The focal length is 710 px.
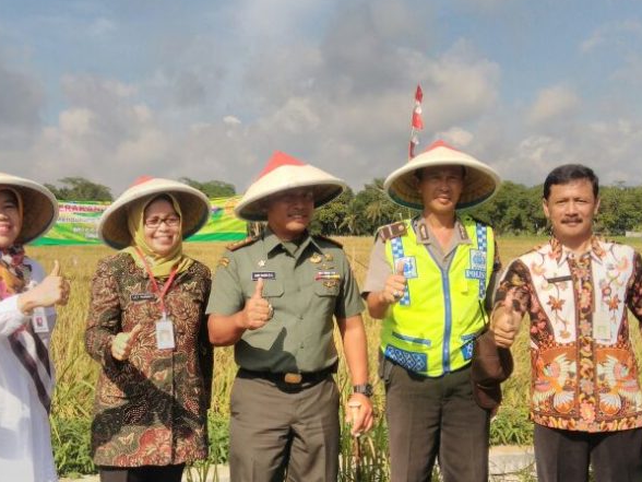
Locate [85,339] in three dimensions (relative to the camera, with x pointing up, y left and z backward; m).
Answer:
(-0.39, 0.92, -2.70)

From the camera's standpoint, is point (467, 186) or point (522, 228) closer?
point (467, 186)

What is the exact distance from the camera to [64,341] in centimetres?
601

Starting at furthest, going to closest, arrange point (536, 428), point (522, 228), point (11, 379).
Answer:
point (522, 228) > point (536, 428) > point (11, 379)

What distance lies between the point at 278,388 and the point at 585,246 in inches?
53.1

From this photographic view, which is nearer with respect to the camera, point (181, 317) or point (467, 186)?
point (181, 317)

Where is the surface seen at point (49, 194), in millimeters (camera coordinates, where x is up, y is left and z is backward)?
(186, 1080, -2749)

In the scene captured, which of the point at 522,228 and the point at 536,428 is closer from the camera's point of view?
the point at 536,428

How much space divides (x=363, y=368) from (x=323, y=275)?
439 mm

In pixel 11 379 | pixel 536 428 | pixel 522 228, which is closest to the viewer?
pixel 11 379

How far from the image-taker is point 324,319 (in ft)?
9.41

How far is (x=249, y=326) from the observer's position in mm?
2562

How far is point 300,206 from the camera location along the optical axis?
2.88 meters

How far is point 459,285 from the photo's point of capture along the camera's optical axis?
9.72 feet

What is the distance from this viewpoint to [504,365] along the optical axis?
287 centimetres

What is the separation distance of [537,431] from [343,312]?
920 millimetres

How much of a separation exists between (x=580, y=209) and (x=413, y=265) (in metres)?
0.67

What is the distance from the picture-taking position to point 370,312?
295cm

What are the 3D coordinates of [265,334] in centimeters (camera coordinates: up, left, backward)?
(-38, 22, -281)

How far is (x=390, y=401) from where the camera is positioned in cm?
299

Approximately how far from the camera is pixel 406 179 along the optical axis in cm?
328

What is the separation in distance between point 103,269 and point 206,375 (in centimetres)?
62

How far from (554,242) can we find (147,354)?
5.53 feet
